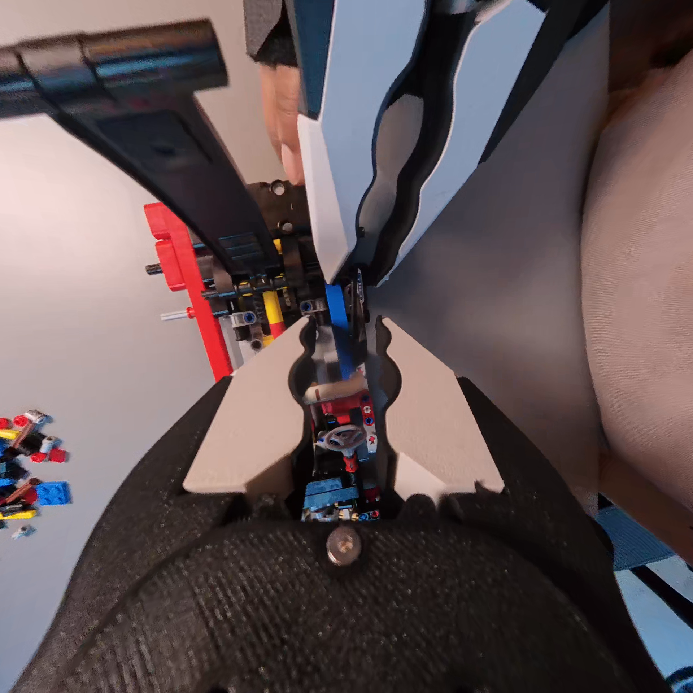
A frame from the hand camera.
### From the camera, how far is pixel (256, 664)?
38 millimetres.

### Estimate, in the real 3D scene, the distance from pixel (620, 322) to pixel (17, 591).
460 millimetres.

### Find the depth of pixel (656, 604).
1261 millimetres.

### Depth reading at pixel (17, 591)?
218 millimetres.

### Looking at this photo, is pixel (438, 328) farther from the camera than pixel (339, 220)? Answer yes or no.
Yes.

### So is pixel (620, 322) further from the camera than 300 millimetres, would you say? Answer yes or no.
No.

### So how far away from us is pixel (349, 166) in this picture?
95 millimetres.

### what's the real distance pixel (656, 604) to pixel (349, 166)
2132 millimetres.

